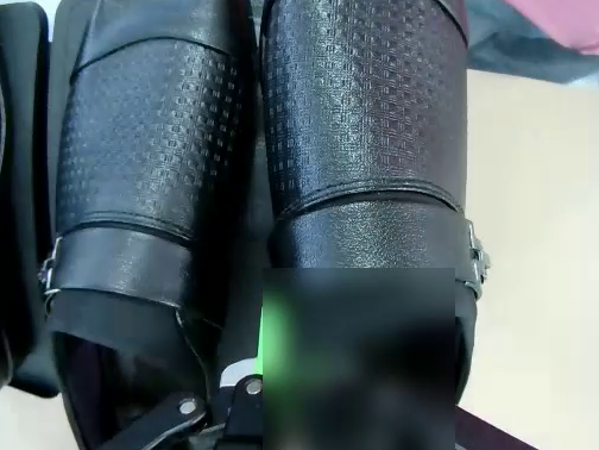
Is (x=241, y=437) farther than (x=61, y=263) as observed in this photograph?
No

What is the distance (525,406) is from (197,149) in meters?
0.346

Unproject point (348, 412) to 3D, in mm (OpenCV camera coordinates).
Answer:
(10, 39, 84)

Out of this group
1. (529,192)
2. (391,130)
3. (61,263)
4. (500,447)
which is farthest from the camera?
(529,192)

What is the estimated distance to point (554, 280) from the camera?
0.315m

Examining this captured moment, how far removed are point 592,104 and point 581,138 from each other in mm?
36

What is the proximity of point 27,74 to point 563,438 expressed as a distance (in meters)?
0.508

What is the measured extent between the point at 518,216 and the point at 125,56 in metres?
0.295

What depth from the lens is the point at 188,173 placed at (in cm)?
14.5

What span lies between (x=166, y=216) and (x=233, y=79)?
60 millimetres

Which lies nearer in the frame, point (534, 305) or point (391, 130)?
point (391, 130)

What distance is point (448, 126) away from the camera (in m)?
0.121

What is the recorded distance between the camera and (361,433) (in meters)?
0.082

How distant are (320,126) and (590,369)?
371mm

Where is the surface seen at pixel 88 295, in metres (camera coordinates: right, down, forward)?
(-0.069, 0.024, 0.130)

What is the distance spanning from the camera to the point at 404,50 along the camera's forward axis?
117 millimetres

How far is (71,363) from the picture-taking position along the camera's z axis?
0.146 m

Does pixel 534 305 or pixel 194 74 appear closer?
pixel 194 74

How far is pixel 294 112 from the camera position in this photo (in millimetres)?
121

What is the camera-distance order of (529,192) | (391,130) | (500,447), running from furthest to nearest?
1. (529,192)
2. (391,130)
3. (500,447)

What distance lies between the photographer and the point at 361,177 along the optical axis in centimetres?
11.1

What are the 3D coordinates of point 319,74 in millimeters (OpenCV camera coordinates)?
(6, -43, 118)

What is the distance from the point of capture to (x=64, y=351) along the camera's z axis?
0.147 meters
